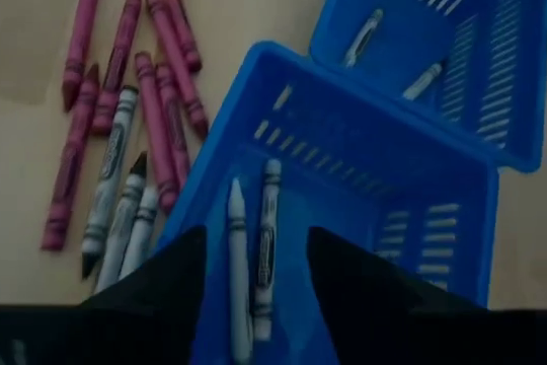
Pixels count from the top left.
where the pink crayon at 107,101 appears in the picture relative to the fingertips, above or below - above
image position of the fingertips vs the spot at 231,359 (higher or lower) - higher
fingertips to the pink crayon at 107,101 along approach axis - 2.5 inches
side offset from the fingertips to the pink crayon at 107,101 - 2.7 inches left
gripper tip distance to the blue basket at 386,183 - 3.5 inches
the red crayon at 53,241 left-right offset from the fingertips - 3.3 inches left
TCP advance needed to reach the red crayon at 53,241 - 0.9 inches
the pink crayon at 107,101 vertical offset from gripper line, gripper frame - 1.6 inches up
